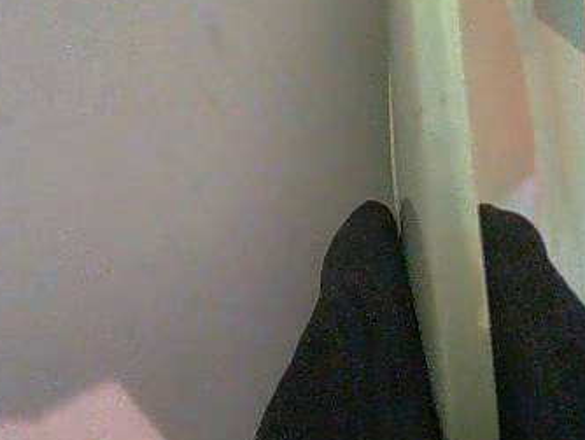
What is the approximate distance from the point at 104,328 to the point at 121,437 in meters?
0.015

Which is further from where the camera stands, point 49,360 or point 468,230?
point 49,360

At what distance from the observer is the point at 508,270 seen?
6.9 centimetres

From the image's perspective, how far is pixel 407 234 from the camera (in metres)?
0.078

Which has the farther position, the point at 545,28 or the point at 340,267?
the point at 545,28

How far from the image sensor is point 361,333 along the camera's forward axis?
67 millimetres

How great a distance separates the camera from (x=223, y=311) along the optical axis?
0.366 ft

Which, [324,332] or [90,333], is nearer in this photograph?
[324,332]

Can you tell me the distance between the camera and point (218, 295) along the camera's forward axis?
0.111m

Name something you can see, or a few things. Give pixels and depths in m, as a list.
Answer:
- green plate [440,218]: 0.069 m

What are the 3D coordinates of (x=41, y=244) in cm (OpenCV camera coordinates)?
(-3.1, 0.3, 9.2)

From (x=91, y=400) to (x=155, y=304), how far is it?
1.5 centimetres

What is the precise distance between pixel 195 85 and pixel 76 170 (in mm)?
26

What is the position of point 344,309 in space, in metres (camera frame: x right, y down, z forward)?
(0.005, 0.009, 0.070)

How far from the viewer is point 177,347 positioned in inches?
4.14

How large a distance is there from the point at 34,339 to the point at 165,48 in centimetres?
4.7

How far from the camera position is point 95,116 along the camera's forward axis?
0.100 m

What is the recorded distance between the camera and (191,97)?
11.3 centimetres
